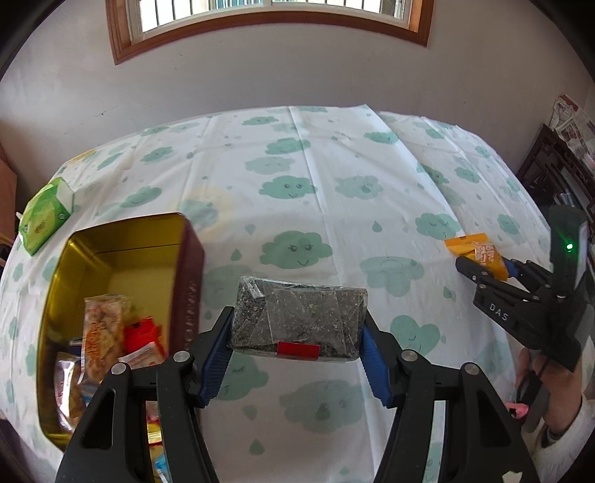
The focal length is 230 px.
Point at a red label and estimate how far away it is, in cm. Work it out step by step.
Location: (299, 351)
Edges: (277, 348), (319, 352)
Apparent size = √((319 - 277)² + (352 - 348)²) = 42 px
True size ≈ 1.8 cm
Distance = focal length · true size / apparent size = 230 · 1.8 / 42 = 9.9 cm
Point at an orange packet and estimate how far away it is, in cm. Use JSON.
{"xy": [480, 251], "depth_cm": 18.5}
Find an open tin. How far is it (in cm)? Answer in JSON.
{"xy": [186, 260], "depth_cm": 16.7}
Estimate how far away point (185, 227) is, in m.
0.173
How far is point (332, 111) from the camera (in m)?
0.420
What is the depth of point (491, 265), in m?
0.179
